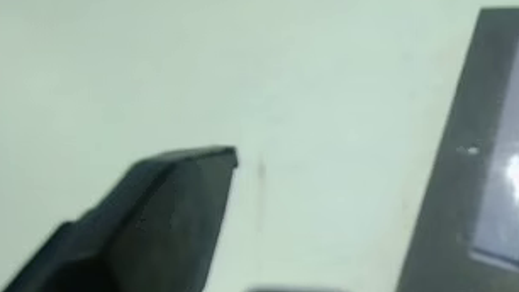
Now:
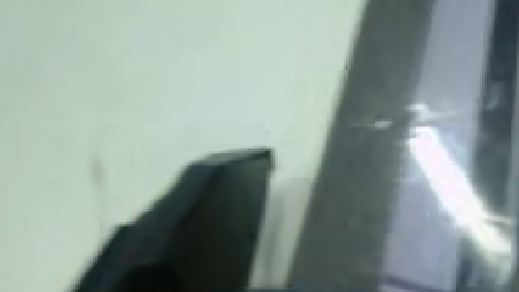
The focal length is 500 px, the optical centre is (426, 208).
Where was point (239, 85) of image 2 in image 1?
[357, 121]
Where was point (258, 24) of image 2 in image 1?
[375, 80]
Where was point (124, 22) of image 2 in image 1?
[288, 78]
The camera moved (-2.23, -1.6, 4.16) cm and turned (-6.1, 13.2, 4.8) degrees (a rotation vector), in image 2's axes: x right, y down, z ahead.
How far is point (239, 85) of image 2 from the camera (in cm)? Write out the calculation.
Same point in image 1: (357, 121)
Lens distortion: small
With the camera's turn undone = (357, 121) rotated by (6.1, -13.2, -4.8) degrees = (220, 69)
Shift in x = 220 - 239 = -19 px
Pixels from centre = 220 - 426 = -206 px
Depth = (focal length · move right - pixels from centre · move ahead) / shift = (500 · (-2.23) - (-206) · 4.16) / (-19) = (-1115 - (-856.96)) / (-19) = -258.04 / (-19) = 13.6 cm
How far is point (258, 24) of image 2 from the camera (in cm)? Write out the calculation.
Same point in image 1: (375, 80)
Lens distortion: small
With the camera's turn undone = (375, 80) rotated by (6.1, -13.2, -4.8) degrees = (235, 23)
Shift in x = 235 - 258 = -23 px
Pixels from centre = 235 - 426 = -191 px
Depth = (focal length · move right - pixels from centre · move ahead) / shift = (500 · (-2.23) - (-191) · 4.16) / (-23) = (-1115 - (-794.56)) / (-23) = -320.44 / (-23) = 13.9 cm
